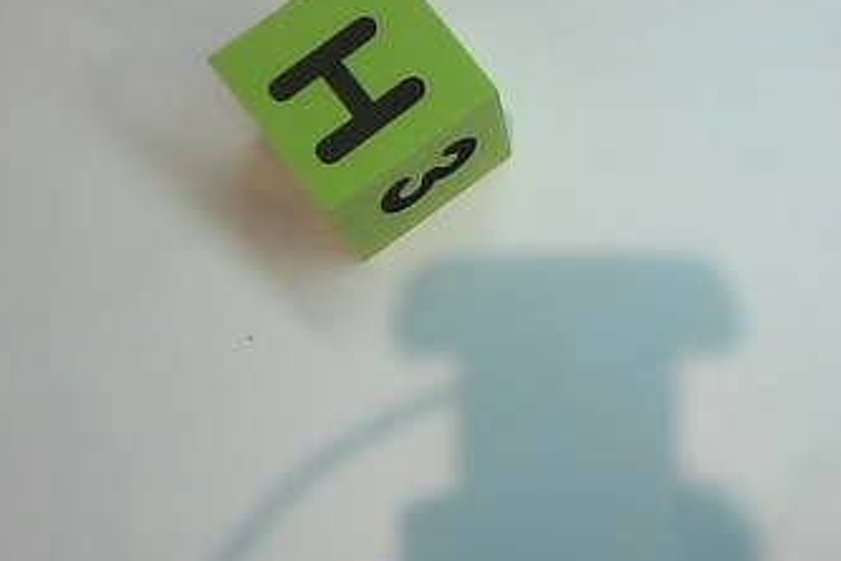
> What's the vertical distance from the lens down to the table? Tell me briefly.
The camera is at 30.7 cm.
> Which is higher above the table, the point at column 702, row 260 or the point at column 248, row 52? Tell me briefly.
The point at column 248, row 52 is higher.
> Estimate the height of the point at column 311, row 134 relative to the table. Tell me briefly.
Its height is 4.9 cm.
